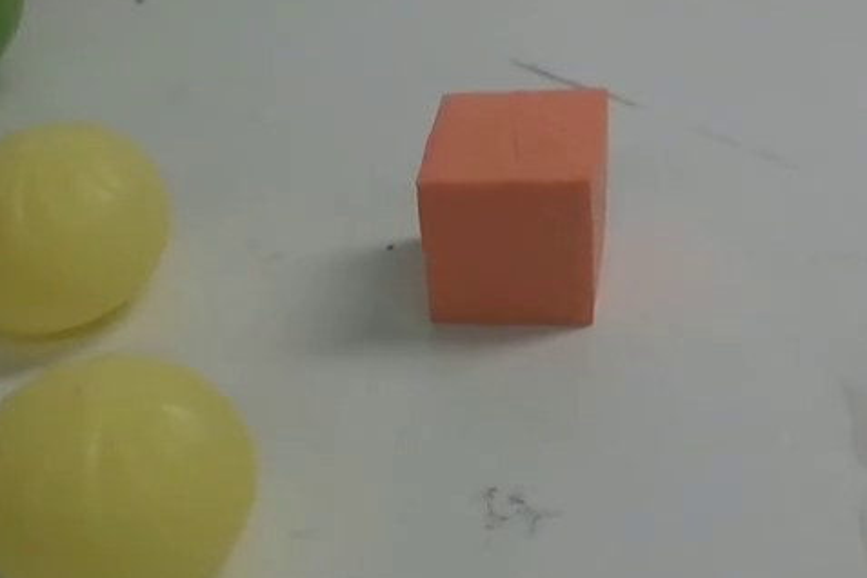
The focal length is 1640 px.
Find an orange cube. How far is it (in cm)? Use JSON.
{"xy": [511, 173], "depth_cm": 31.8}
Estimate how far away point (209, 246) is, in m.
0.383
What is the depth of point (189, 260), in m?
0.380
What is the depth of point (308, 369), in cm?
34.5
